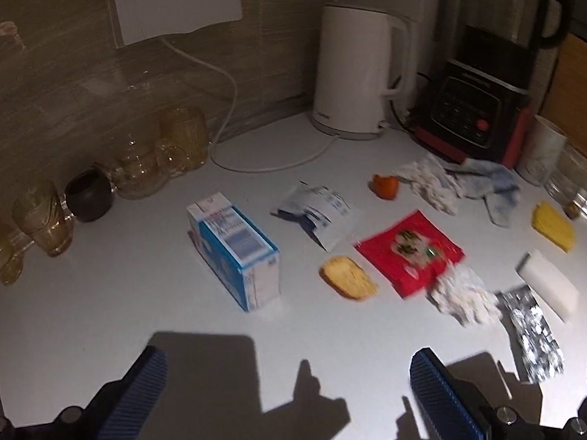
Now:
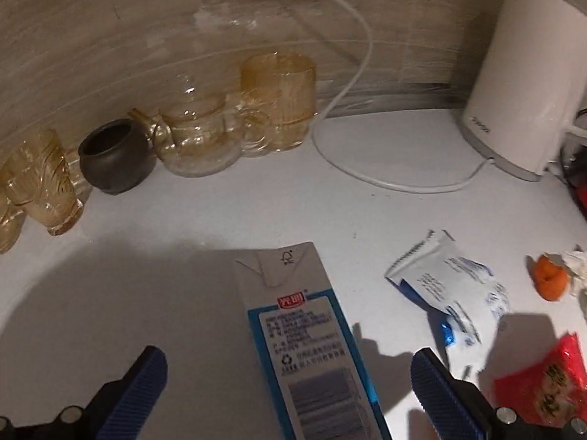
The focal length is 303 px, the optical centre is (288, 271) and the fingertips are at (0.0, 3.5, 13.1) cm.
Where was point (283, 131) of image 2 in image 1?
[192, 157]
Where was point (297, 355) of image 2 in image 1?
[224, 229]
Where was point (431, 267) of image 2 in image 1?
[293, 198]
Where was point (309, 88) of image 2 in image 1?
[202, 127]
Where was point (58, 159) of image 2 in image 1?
[53, 199]
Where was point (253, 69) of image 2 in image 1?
[166, 122]
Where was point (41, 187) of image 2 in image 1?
[44, 220]
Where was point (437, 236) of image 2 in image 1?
[299, 186]
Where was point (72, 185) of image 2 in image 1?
[64, 218]
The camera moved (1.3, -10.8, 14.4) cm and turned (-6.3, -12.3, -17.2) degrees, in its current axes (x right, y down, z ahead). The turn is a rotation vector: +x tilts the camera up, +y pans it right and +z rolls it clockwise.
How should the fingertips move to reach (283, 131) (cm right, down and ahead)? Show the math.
Same point in image 1: (192, 157)
Lens distortion: too large to triangulate
Depth ≈ 27.8 cm
Right of the camera ≈ -0.5 cm
Down from the camera ≈ -13.9 cm
From the fingertips = (right, down, depth) - fingertips = (-0.5, -13.9, 27.8) - (0.0, 3.5, 13.1) = (-0.5, -17.4, 14.7) cm
Would closing now pinch that exact spot? no
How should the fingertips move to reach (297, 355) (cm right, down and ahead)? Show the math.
Same point in image 1: (224, 229)
Lens distortion: small
With the camera's turn undone = (224, 229) rotated by (6.3, 12.3, 17.2) degrees = (309, 188)
Shift in y = 188 - 355 = -167 px
Pixels from centre = 188 - 271 = -83 px
Depth = (focal length · move down - pixels from centre · move ahead) / shift = (303 · (-10.8) - (-83) · 14.4) / (-167) = (-3272.4 - (-1195.2)) / (-167) = -2077.2 / (-167) = 12.4 cm
Right of the camera = (x - centre x) · depth / focal length = (297 - 288) · 12.4 / 303 = 0.4 cm
Down from the camera = (y - centre y) · depth / focal length = (355 - 271) · 12.4 / 303 = 3.4 cm
From the fingertips = (right, down, depth) - fingertips = (0.4, 3.4, 12.4) - (0.0, 3.5, 13.1) = (0.4, -0.1, -0.7) cm
Would closing now pinch that exact spot? yes
